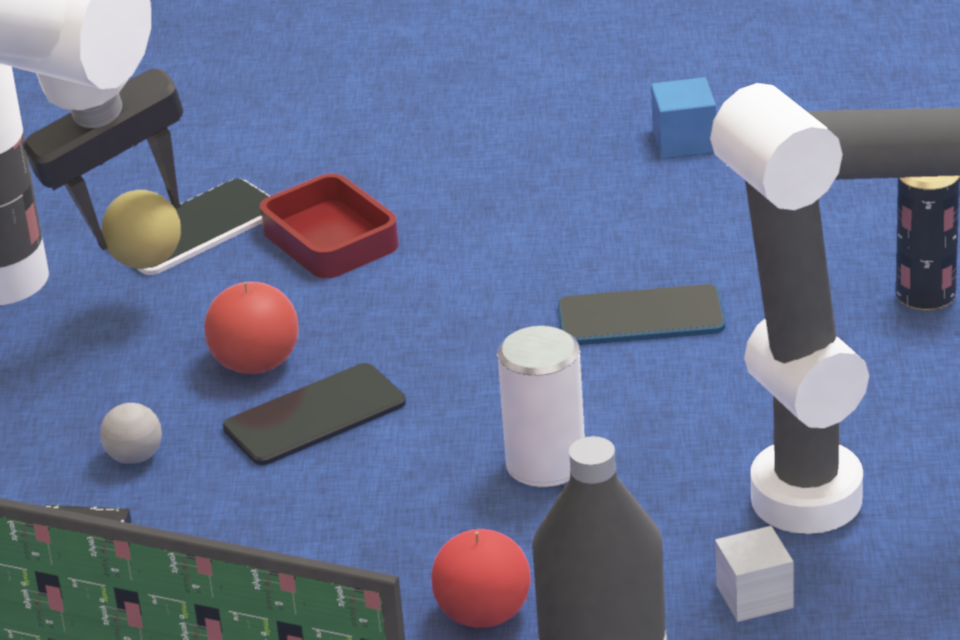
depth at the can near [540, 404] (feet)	7.7
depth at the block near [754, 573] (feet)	7.3
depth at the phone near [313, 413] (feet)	8.2
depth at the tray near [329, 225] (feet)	9.0
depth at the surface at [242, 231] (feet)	9.0
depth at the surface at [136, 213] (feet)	8.4
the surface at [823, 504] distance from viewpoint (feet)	7.6
